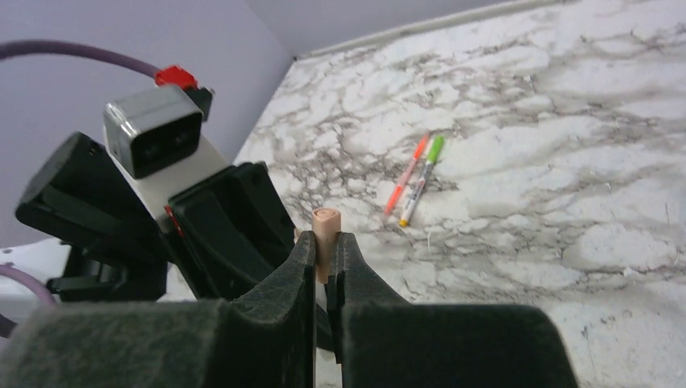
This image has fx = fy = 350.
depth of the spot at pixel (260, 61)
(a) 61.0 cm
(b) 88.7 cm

b

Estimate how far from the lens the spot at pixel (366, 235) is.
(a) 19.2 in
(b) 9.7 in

a

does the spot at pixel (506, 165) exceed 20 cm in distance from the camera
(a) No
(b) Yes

b

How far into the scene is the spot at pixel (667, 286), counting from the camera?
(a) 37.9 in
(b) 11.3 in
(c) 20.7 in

b

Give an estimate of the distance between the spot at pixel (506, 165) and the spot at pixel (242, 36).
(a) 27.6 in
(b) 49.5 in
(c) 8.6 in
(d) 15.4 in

a

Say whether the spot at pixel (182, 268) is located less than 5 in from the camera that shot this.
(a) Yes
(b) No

b

